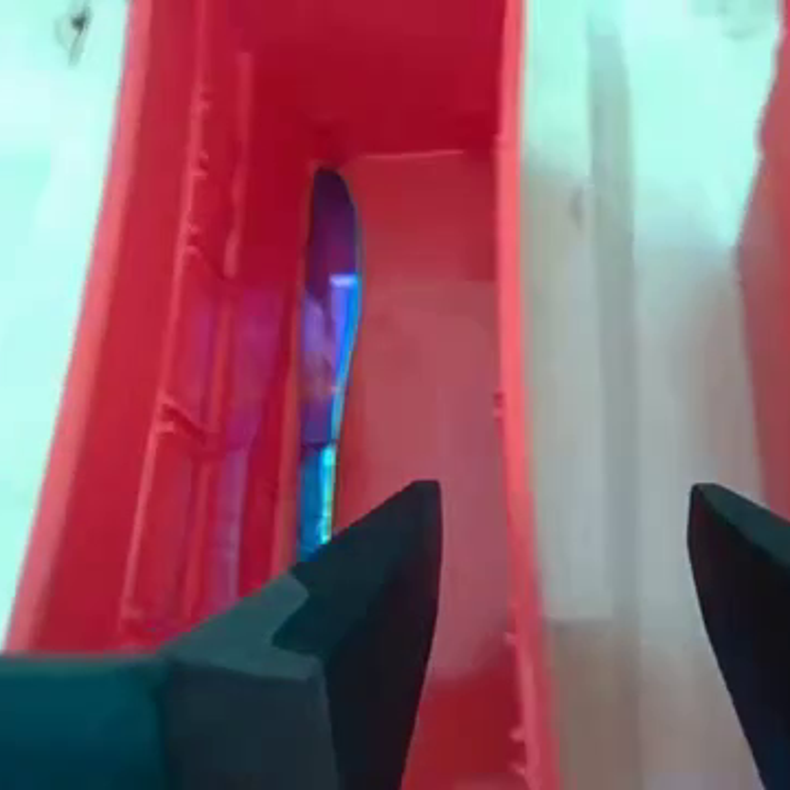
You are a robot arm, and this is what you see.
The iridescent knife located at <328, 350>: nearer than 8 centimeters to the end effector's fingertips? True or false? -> False.
